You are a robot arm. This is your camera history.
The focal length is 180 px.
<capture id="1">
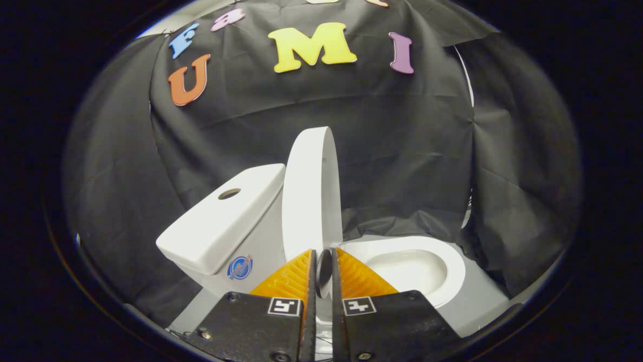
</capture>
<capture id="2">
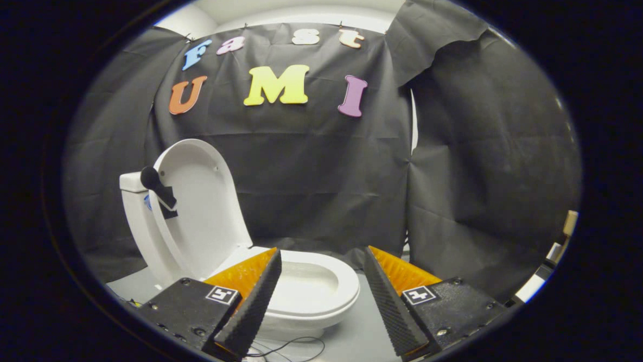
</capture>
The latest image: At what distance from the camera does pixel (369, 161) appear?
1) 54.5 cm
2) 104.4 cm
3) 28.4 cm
2) 104.4 cm
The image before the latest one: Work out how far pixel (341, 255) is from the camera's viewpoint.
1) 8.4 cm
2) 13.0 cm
2) 13.0 cm
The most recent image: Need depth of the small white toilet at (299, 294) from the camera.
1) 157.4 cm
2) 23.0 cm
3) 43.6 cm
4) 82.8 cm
3) 43.6 cm
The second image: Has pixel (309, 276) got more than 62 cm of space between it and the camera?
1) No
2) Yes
1) No
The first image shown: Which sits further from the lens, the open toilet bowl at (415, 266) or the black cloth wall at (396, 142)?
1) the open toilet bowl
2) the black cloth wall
2) the black cloth wall
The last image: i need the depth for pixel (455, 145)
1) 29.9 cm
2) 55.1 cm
2) 55.1 cm
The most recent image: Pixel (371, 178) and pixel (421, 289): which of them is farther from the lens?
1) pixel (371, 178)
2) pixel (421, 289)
1) pixel (371, 178)
